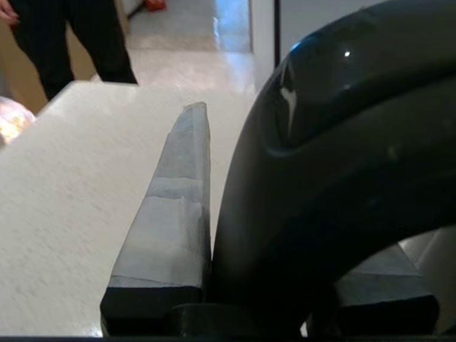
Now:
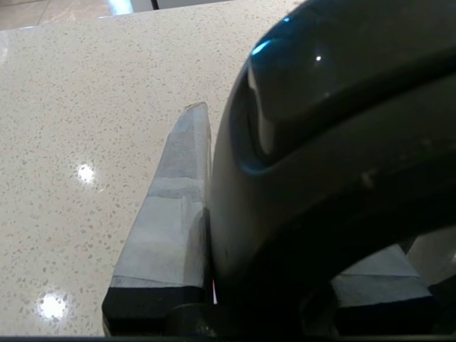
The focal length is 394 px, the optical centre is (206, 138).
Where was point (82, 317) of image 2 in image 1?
out of view
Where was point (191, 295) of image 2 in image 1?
on the gripper
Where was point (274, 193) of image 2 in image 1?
on the gripper
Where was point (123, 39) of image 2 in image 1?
hidden
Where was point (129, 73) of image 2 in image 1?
hidden
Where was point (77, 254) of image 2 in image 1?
out of view
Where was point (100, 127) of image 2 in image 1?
hidden
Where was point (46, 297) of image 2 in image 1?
out of view
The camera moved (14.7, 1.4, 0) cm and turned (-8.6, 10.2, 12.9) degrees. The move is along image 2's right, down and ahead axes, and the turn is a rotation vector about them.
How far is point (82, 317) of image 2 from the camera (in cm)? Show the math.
Match in image 1: out of view, so can't triangulate
Depth by eye ≈ 27.5 cm
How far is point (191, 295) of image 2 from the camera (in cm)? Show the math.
Match in image 1: it moves with the camera, so can't triangulate
Depth by eye ≈ 7.4 cm
